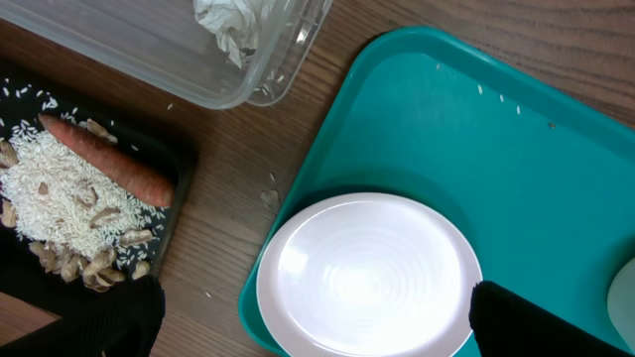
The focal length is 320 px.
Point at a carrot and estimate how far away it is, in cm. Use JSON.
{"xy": [137, 178], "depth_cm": 25.1}
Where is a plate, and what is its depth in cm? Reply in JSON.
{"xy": [369, 273], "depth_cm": 28.6}
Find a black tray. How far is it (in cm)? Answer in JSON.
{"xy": [36, 287], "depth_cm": 30.5}
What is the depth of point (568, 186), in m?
0.252
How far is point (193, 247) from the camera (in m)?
0.298
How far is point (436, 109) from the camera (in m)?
0.245
